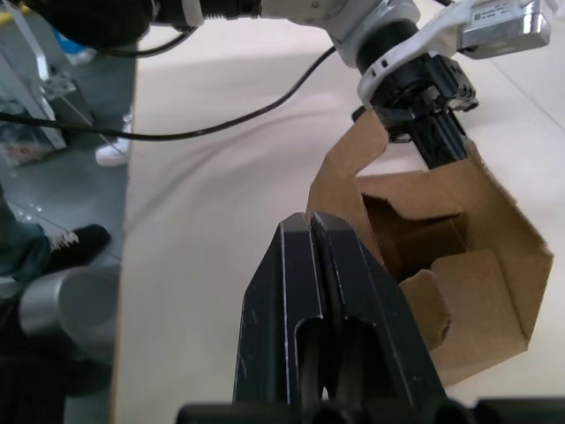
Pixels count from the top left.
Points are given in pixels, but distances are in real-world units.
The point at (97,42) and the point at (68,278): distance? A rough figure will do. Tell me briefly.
Just about 24 cm.

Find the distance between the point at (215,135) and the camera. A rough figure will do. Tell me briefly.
Close to 30 cm.

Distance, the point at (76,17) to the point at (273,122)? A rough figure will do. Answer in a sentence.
That's roughly 16 cm.

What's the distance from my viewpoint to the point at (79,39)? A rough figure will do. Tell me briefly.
Roughly 21 cm.

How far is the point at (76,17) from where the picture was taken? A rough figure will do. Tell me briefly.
20 cm.

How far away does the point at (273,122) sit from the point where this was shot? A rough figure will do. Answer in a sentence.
Its depth is about 30 cm.

